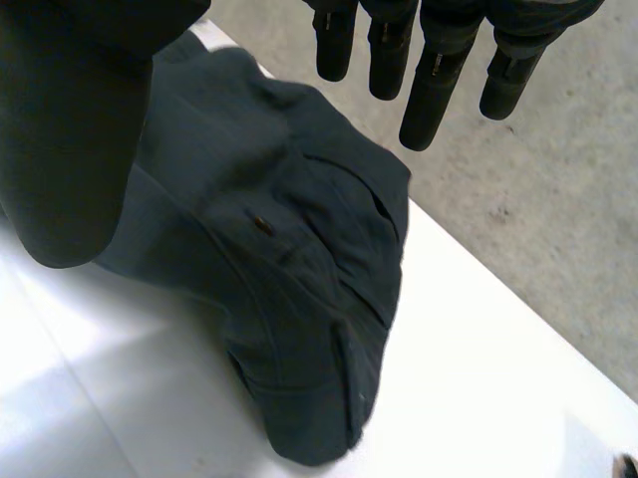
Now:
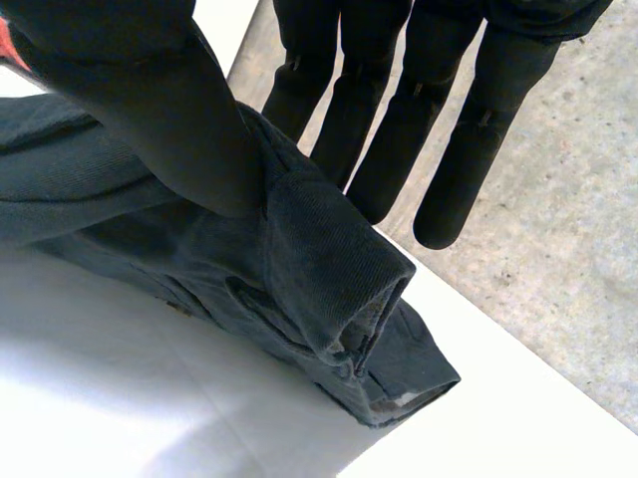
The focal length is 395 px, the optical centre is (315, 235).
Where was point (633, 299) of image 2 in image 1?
out of view
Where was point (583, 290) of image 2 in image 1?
[592, 232]
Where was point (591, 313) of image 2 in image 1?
[597, 259]
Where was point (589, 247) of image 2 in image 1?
[607, 182]
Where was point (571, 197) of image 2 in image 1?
[594, 120]
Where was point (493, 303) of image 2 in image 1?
[485, 244]
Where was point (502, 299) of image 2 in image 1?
[496, 240]
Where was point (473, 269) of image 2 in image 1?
[465, 204]
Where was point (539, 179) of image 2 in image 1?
[558, 96]
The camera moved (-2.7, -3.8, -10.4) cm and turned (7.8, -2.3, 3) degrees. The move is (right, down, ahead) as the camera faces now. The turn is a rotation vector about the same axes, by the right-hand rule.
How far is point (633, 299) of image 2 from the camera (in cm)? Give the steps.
Same point in image 1: out of view, so can't triangulate
Estimated depth ≈ 55.8 cm
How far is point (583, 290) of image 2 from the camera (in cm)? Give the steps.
Same point in image 1: (592, 232)
Lens distortion: small
With the camera's turn undone = (592, 232) rotated by (-7.8, 2.3, -3) degrees = (619, 271)
Disparity in x = 619 - 583 = 36 px
Pixels from centre = 619 - 315 = 304 px
Depth = (focal length * move right - pixels from centre * move ahead) / disparity = (395 * (-2.7) - 304 * (-10.4)) / 36 = (-1066.5 - (-3161.6)) / 36 = 2095.1 / 36 = 58.2 cm
